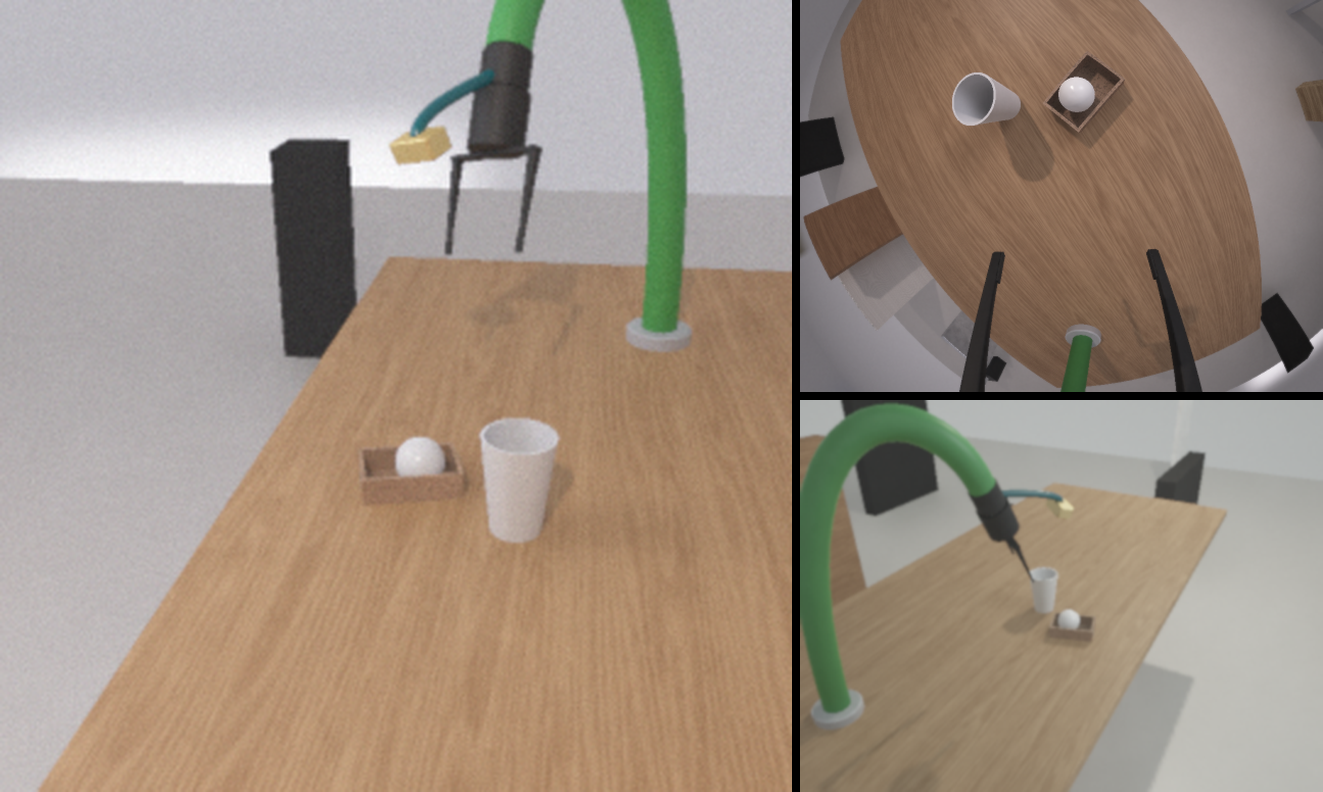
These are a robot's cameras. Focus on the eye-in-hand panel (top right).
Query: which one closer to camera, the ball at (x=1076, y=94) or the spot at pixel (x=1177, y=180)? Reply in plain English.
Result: The nearer to the camera, of the ball at (x=1076, y=94) and the spot at pixel (x=1177, y=180), is the ball at (x=1076, y=94).
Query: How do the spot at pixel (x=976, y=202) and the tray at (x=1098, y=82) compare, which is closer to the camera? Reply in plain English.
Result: Of the spot at pixel (x=976, y=202) and the tray at (x=1098, y=82), the one in front from the camera's view is the tray at (x=1098, y=82).
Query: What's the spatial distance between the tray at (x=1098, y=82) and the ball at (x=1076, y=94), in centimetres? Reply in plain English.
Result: The direct distance between the tray at (x=1098, y=82) and the ball at (x=1076, y=94) works out to 6 cm.
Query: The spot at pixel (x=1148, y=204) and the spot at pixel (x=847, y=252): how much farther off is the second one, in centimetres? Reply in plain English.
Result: The spot at pixel (x=847, y=252) is farther from the camera than the spot at pixel (x=1148, y=204) by 46 cm.
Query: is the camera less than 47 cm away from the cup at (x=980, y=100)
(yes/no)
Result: Yes
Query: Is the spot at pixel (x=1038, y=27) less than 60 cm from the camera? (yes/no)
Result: Yes
